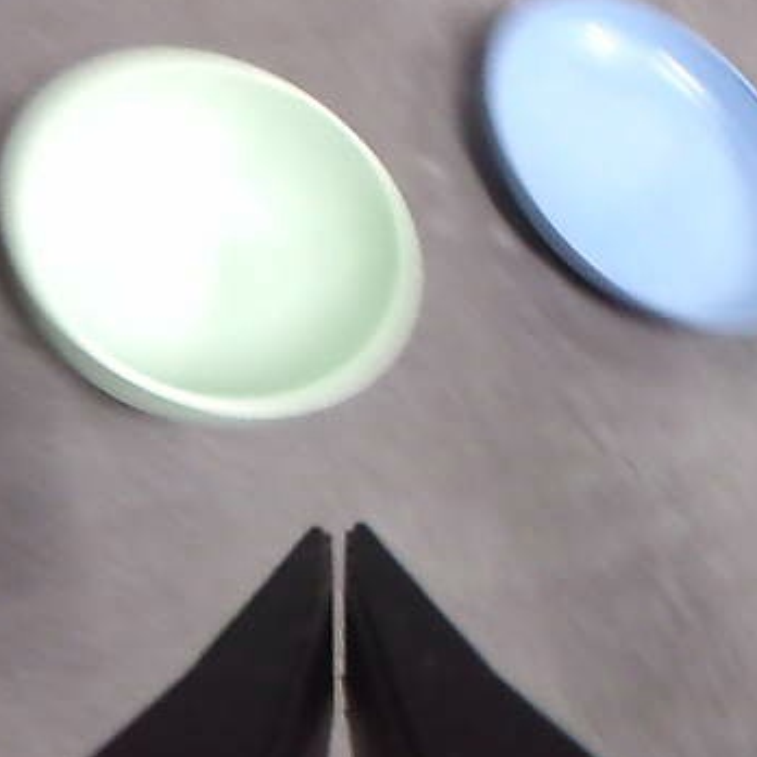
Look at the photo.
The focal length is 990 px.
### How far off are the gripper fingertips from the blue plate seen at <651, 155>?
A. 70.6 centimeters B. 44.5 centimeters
B.

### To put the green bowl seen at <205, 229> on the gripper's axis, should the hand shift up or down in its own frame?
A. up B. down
B.

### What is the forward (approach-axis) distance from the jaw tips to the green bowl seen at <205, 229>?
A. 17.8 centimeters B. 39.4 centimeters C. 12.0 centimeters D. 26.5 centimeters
D.

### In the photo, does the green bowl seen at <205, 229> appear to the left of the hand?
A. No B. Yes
B.

